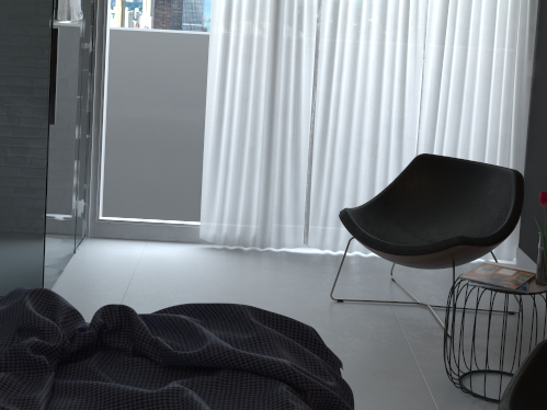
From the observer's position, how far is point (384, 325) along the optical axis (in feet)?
14.9

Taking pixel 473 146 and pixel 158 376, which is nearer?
pixel 158 376

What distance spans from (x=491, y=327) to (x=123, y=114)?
2395 mm

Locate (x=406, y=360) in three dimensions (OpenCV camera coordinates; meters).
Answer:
(0.55, 0.64, 4.15)

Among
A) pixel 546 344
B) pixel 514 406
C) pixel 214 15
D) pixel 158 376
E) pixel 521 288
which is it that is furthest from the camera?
pixel 214 15

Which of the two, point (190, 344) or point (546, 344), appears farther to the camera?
point (546, 344)

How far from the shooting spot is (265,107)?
5.53 meters

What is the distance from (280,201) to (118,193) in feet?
3.14

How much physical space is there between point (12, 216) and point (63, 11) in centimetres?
97

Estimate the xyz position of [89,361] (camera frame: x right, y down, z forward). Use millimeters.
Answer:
(-462, 387, 2479)

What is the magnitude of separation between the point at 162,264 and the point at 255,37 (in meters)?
1.37

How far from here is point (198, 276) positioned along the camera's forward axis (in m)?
5.09

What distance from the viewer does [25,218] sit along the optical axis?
175 inches

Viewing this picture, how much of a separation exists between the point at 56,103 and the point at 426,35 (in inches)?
85.6

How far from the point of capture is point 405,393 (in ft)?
12.5

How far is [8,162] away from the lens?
4392 mm

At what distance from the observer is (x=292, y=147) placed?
554 centimetres

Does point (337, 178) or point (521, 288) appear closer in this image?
point (521, 288)

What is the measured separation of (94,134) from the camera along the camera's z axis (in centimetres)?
558

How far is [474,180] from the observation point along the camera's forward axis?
498 centimetres

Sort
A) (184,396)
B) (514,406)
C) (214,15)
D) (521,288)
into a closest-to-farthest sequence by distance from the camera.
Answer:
(184,396) → (514,406) → (521,288) → (214,15)

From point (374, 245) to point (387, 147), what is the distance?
115 cm

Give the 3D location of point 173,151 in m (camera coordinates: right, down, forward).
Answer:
(-0.59, -0.31, 5.67)
